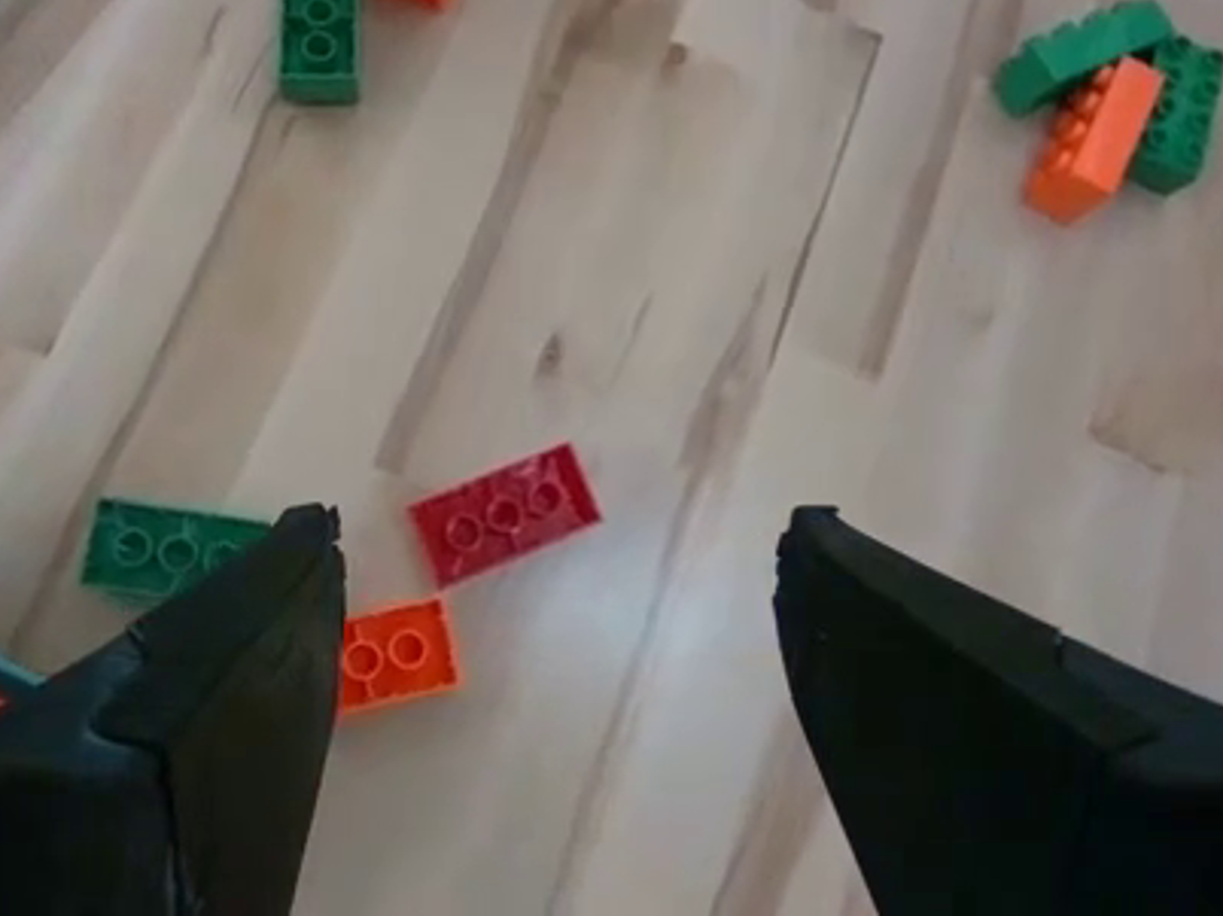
> The orange block at 1105,114 width? (in centimetres)
3.0 centimetres
> From this vantage point, how far off is the orange block at 1105,114? (in centimetres)
40.1 centimetres
> What's the physical length of the orange block at 1105,114? (in centimetres)
7.1 centimetres
> Work out how far the green block at 1057,62 is from the orange block at 1105,114. (in centimetres)
2.9 centimetres
> So how far away from us is the green block at 1057,62 in this picture? (in centimetres)
40.6 centimetres
